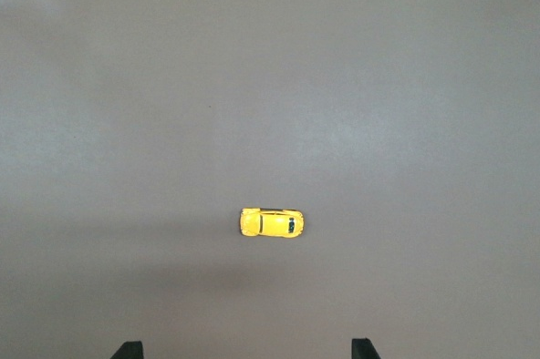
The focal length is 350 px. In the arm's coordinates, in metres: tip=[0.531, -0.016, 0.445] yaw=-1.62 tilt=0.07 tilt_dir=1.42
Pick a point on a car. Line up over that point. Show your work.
Car: at (272, 222)
Going straight down, the gripper lands at: (280, 226)
Gap right in the image ≈ -0.012 m
Gap up in the image ≈ 0.005 m
Image right, in the arm's axes = (cos(yaw), sin(yaw)) = (cos(-1.62), sin(-1.62)) = (-0.049, -0.999)
Image up, in the arm's axes = (-sin(yaw), cos(yaw)) = (0.999, -0.049)
Move = gap right × image right + gap up × image up = -0.012 × (-0.049, -0.999) + 0.005 × (0.999, -0.049) = (0.006, 0.012) m
Goal = tip + move = (0.531, -0.016) + (0.006, 0.012) = (0.537, -0.004) m
Length of the move = √(0.006² + 0.012²) = 0.013 m
Lined up before moving (within 0.02 m)? 0.013 < 0.02, so yes
